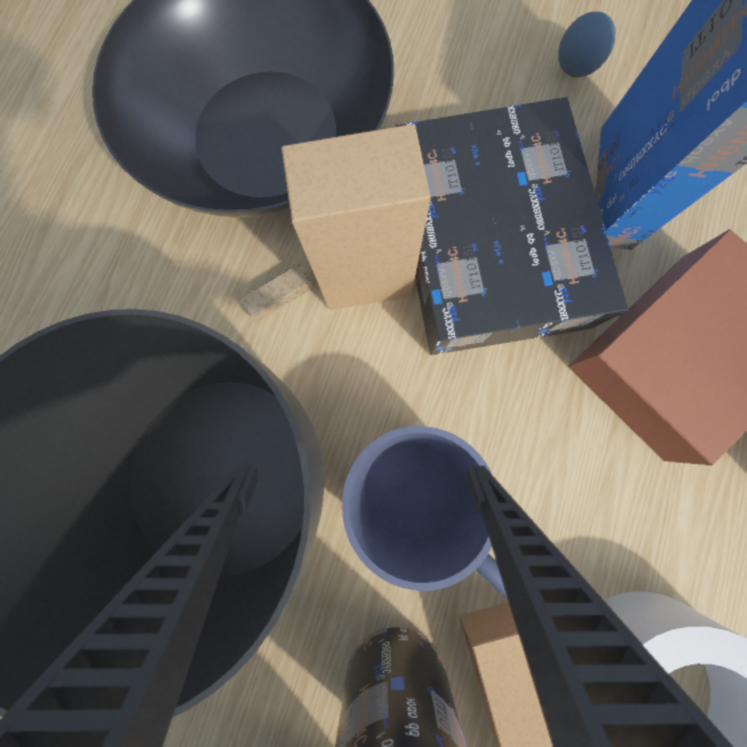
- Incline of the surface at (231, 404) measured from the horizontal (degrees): 0
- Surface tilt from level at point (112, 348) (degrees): 86
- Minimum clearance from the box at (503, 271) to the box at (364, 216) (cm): 0.6
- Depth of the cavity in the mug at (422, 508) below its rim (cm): 6.3
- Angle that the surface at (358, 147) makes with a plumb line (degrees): 90
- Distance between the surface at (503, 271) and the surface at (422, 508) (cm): 16.8
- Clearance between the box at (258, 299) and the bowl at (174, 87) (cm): 3.7
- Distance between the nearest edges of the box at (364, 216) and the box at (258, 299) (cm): 1.0
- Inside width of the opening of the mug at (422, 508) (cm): 7.7
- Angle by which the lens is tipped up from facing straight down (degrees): 9
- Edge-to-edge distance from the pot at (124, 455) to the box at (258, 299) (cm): 4.3
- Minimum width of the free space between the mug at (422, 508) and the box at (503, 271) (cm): 5.6
